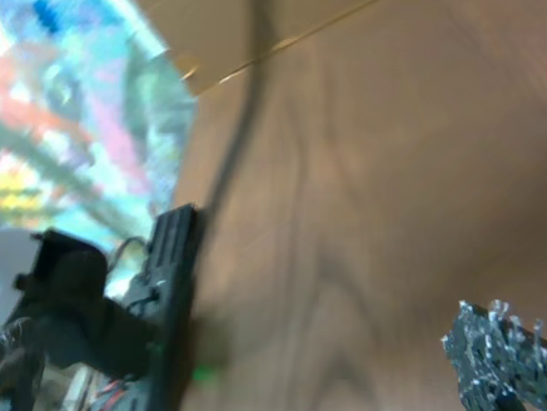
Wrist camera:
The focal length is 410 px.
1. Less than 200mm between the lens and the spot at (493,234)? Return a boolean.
false
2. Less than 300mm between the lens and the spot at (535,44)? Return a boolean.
false
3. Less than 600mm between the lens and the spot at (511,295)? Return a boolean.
true
